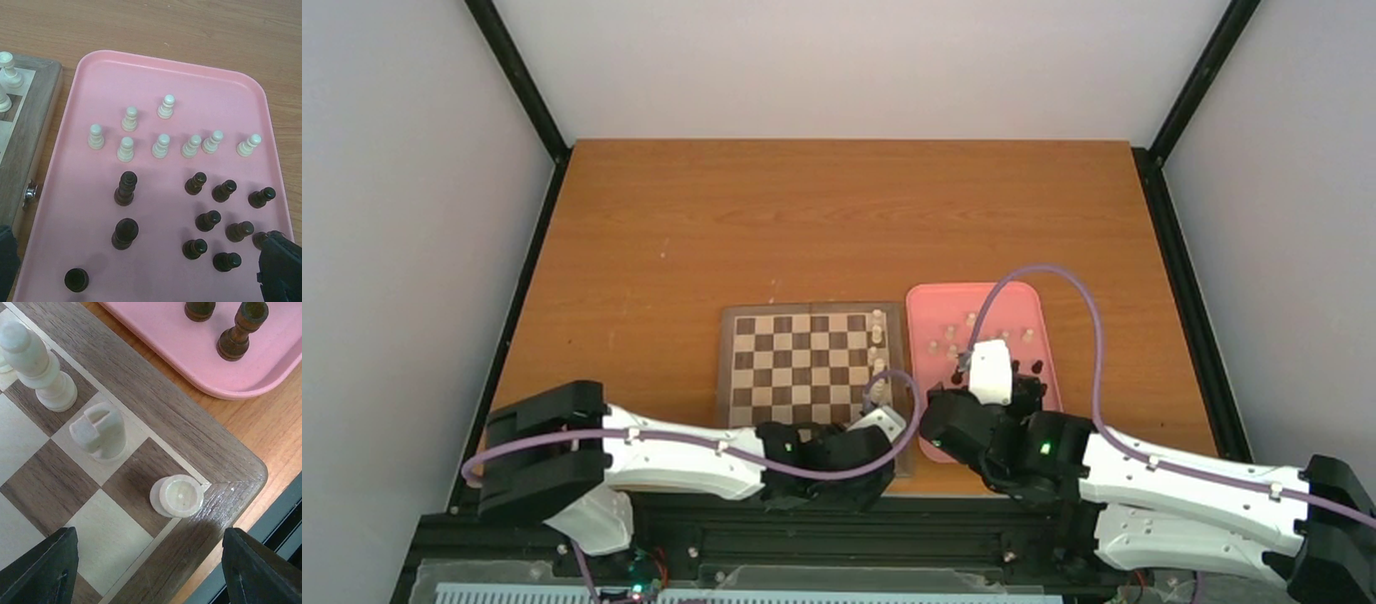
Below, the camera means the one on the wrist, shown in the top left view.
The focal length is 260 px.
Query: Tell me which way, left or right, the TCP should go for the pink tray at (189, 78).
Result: Right
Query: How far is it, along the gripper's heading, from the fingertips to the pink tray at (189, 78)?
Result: 25.0 centimeters
